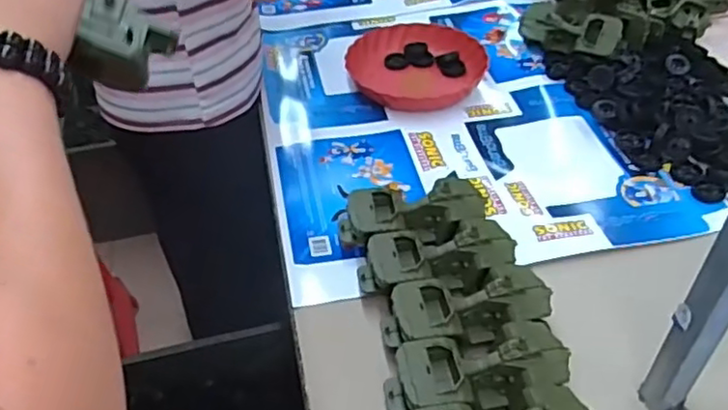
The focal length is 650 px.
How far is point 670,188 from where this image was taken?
918 mm

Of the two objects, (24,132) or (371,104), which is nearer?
(24,132)

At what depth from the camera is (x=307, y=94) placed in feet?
3.665

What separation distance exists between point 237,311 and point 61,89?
965 mm

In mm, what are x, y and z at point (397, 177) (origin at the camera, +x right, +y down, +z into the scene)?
(49, -41, 957)

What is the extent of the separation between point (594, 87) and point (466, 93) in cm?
20.7

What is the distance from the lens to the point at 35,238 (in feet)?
0.934

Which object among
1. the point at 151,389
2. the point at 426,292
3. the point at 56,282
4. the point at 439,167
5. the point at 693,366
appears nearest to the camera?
the point at 56,282

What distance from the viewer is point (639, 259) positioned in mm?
803

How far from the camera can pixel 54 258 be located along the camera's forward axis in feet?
0.911

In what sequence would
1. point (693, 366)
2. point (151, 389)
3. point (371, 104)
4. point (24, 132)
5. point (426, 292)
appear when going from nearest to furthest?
point (24, 132), point (693, 366), point (426, 292), point (371, 104), point (151, 389)

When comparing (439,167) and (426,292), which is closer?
(426,292)

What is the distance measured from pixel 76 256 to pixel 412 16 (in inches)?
43.48

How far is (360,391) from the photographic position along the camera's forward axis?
71.2 centimetres

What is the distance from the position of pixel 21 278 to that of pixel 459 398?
0.462m

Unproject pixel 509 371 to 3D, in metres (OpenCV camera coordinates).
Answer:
(0.150, 0.172, 0.668)

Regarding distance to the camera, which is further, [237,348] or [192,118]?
[237,348]

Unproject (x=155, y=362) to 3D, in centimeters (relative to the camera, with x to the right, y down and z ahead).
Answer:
(-40.3, 30.4, 125.2)

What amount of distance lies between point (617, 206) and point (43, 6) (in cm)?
76.2

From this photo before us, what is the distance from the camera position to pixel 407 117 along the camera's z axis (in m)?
1.062

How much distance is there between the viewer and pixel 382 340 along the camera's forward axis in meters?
0.745

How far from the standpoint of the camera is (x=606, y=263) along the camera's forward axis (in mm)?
829

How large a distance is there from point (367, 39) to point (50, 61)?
86.1 centimetres
